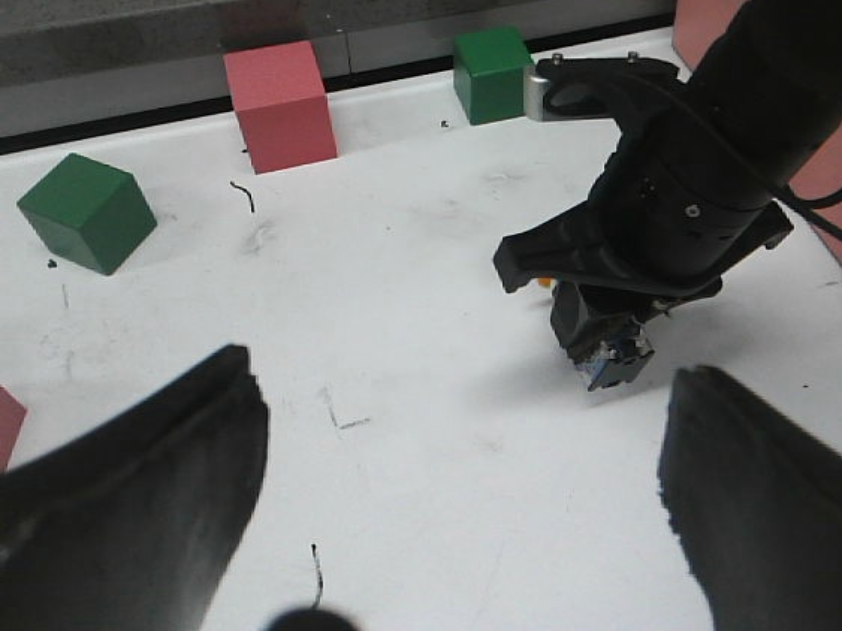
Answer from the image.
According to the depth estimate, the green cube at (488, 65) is 518 mm from the camera.
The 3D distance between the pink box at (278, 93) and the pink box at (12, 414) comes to 236 mm.
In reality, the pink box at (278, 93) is 56 mm wide.
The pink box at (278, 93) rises 61 mm from the work surface.
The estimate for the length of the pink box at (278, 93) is 81 mm.
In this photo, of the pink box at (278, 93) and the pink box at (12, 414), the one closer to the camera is the pink box at (12, 414).
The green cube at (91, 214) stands 48 mm high.
